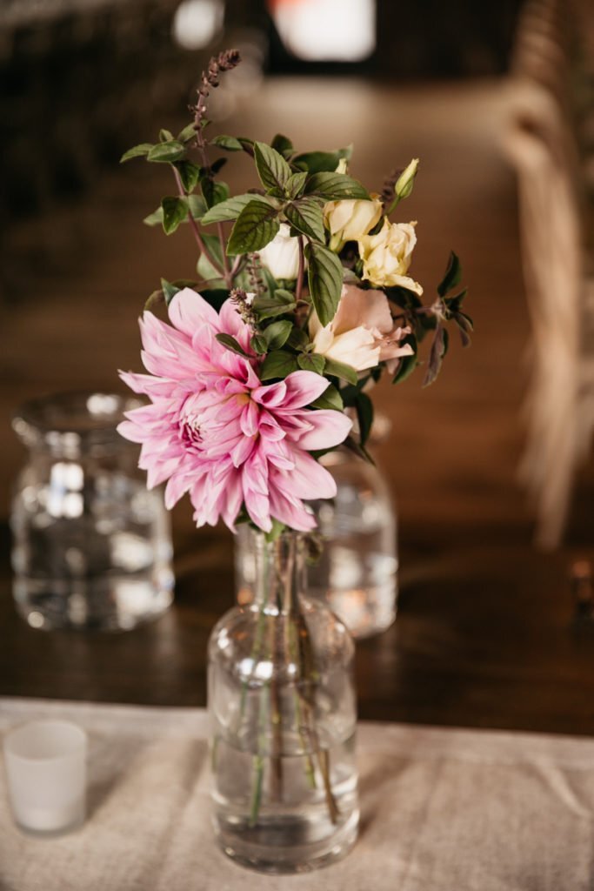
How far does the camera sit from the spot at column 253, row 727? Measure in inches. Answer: 34.2 inches
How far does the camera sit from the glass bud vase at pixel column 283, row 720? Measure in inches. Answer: 34.0 inches
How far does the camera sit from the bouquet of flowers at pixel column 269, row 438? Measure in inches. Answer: 30.2 inches
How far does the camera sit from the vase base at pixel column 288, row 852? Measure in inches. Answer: 34.0 inches
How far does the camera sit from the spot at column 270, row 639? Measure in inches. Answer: 34.0 inches
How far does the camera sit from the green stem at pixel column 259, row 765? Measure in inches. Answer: 33.9 inches
